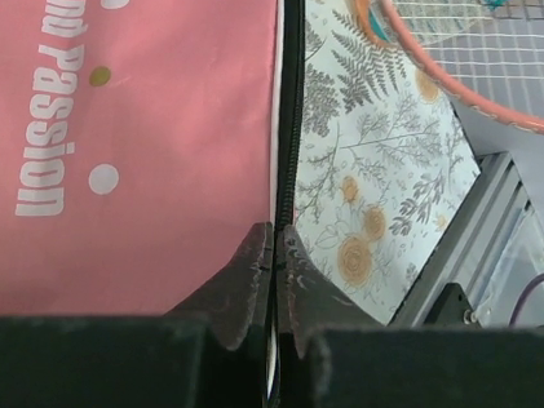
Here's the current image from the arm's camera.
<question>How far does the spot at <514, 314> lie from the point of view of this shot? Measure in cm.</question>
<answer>56.1 centimetres.</answer>
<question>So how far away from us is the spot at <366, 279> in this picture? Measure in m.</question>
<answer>0.404 metres.</answer>
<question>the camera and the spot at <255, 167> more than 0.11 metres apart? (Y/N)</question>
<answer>Y.</answer>
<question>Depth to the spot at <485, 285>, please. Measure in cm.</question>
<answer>52.4 centimetres.</answer>
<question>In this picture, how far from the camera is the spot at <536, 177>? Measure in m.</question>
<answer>0.604 metres.</answer>
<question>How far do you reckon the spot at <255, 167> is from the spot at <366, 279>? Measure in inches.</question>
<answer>10.4 inches.</answer>
